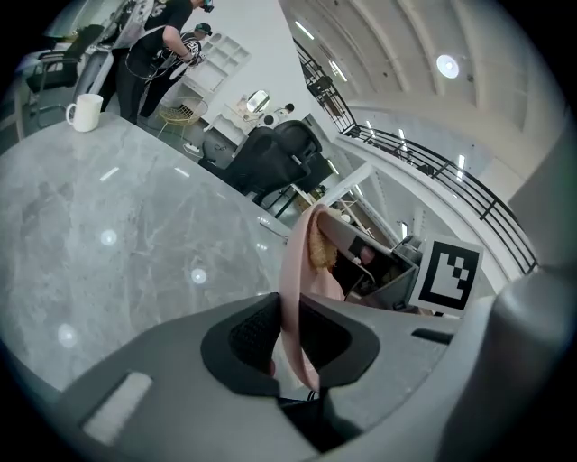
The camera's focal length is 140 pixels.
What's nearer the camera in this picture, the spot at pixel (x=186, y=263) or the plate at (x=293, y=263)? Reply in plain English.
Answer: Between the spot at pixel (x=186, y=263) and the plate at (x=293, y=263), the one closer to the camera is the plate at (x=293, y=263).
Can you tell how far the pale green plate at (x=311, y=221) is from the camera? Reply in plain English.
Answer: I can't tell, because I don't see any pale green plate.
